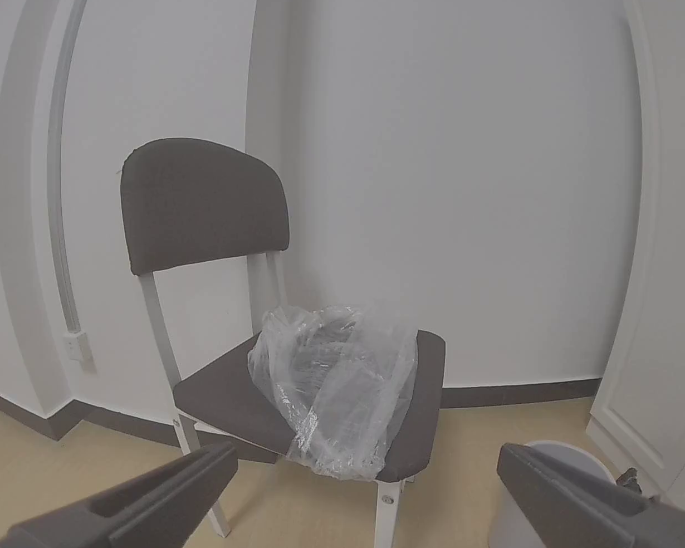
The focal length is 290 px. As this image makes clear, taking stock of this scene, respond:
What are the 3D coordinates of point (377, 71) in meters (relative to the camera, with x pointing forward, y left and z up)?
(0.775, -0.096, 0.610)

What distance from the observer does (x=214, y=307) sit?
0.649 m

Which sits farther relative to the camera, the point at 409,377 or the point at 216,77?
the point at 216,77

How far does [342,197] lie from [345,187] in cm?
3.2

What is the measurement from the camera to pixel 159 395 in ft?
2.417

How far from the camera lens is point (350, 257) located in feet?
2.938

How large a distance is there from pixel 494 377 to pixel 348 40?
1.233m

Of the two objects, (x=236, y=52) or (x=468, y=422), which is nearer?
(x=236, y=52)

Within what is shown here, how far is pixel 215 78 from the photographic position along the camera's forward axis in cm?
55.2

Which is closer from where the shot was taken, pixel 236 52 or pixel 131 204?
pixel 131 204

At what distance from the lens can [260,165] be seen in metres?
0.593

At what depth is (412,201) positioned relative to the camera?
2.776 ft

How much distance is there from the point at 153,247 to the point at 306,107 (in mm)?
662

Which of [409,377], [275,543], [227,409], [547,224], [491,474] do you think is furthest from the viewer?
[547,224]

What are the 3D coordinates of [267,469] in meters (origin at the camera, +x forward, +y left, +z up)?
(0.710, 0.228, -0.554)

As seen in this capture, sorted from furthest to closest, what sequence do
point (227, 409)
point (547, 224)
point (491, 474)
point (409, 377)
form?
1. point (547, 224)
2. point (491, 474)
3. point (409, 377)
4. point (227, 409)

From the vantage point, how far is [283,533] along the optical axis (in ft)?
1.672

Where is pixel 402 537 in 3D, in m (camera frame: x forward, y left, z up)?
(0.485, -0.129, -0.594)

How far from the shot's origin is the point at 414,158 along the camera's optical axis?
0.820 metres

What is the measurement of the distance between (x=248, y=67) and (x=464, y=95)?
0.610 m

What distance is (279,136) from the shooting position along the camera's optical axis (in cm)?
79.9

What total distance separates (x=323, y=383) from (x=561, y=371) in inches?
42.20

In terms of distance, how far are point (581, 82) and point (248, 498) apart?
163.1 cm
